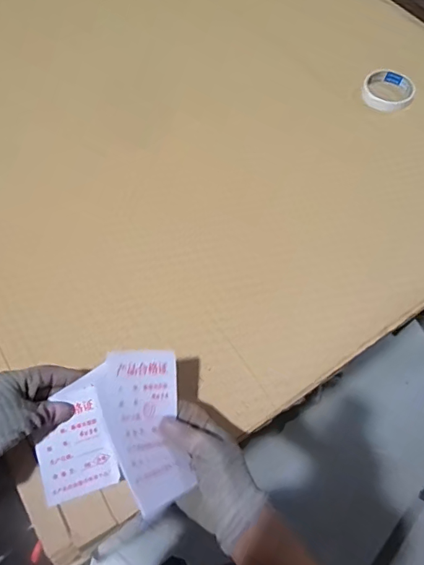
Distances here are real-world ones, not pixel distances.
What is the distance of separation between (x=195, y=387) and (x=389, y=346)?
1.100 meters

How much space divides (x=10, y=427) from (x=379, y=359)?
1.250 meters

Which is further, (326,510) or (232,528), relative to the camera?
(326,510)

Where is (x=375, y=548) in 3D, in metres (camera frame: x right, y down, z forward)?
(0.461, 0.751, 1.224)

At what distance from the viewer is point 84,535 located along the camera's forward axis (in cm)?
46.3

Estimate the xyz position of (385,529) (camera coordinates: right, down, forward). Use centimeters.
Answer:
(49.6, 70.5, 124.0)

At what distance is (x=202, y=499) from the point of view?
400 millimetres

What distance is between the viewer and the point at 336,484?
4.207 ft

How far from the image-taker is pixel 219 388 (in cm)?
53.5

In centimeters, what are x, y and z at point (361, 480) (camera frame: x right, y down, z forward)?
(43.8, 58.0, 127.4)

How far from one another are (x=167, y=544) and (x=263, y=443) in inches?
15.53

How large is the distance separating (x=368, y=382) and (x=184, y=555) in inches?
29.15

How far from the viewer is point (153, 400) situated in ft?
1.439

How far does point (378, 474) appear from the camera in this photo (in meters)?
1.284

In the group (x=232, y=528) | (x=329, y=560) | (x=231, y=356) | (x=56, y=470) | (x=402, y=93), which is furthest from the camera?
(x=329, y=560)

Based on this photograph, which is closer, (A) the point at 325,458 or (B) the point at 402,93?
(B) the point at 402,93

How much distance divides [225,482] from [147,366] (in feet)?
0.436

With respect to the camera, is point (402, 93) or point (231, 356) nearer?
point (231, 356)

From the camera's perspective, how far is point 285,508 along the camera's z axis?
1.284 meters

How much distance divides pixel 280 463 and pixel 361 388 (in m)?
0.343

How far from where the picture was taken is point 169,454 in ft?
1.391

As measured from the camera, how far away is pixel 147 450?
0.410 metres

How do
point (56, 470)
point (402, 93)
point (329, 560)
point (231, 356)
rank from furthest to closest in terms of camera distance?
point (329, 560) → point (402, 93) → point (231, 356) → point (56, 470)
